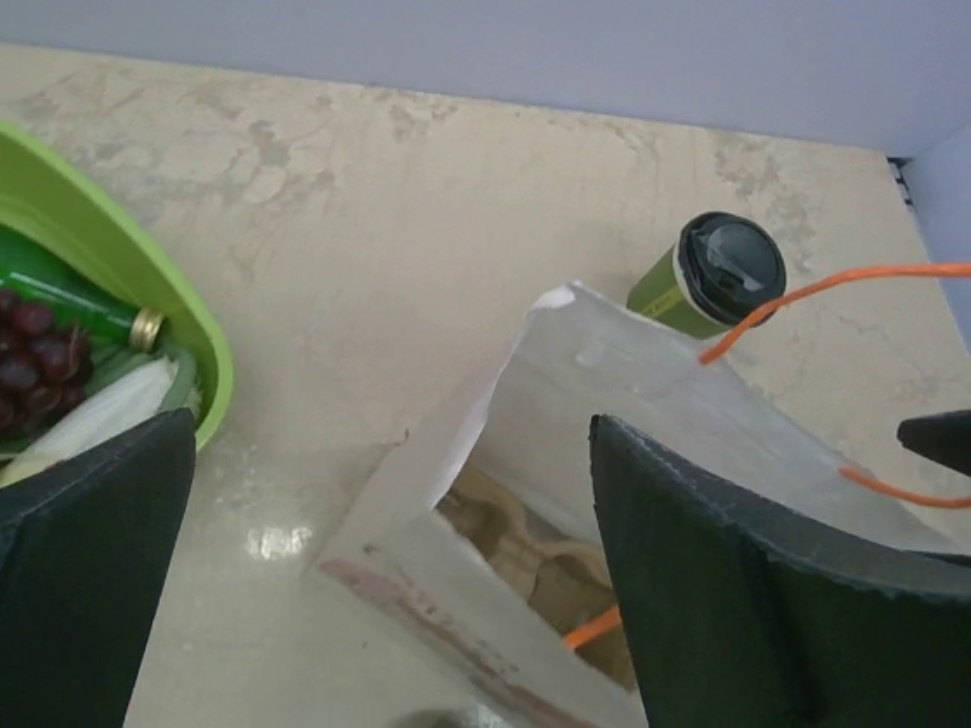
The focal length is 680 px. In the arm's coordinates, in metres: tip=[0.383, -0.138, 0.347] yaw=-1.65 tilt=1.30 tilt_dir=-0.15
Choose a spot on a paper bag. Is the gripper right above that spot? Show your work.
Paper bag: pixel (586, 356)
Going straight down, the gripper lands at: (279, 570)
Gap right in the image ≈ 0.111 m
Gap up in the image ≈ 0.072 m
Image right, in the arm's axes = (cos(yaw), sin(yaw)) = (cos(-1.65), sin(-1.65)) = (-0.079, -0.997)
Image up, in the arm's axes = (-sin(yaw), cos(yaw)) = (0.997, -0.079)
Move = gap right × image right + gap up × image up = 0.111 × (-0.079, -0.997) + 0.072 × (0.997, -0.079) = (0.063, -0.116) m
New position = tip + move = (0.383, -0.138) + (0.063, -0.116) = (0.446, -0.254) m
Distance to move = √(0.063² + (-0.116)²) = 0.132 m
Lined up (within 0.02 m)? 0.132 ≥ 0.02, so no
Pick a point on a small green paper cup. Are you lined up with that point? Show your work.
Small green paper cup: pixel (722, 269)
Going straight down, the gripper lands at: (279, 570)
Gap right in the image ≈ 0.289 m
Gap up in the image ≈ 0.201 m
Image right, in the arm's axes = (cos(yaw), sin(yaw)) = (cos(-1.65), sin(-1.65)) = (-0.079, -0.997)
Image up, in the arm's axes = (-sin(yaw), cos(yaw)) = (0.997, -0.079)
Move = gap right × image right + gap up × image up = 0.289 × (-0.079, -0.997) + 0.201 × (0.997, -0.079) = (0.178, -0.304) m
New position = tip + move = (0.383, -0.138) + (0.178, -0.304) = (0.561, -0.442) m
Distance to move = √(0.178² + (-0.304)²) = 0.352 m
Lined up (within 0.02 m)? 0.352 ≥ 0.02, so no
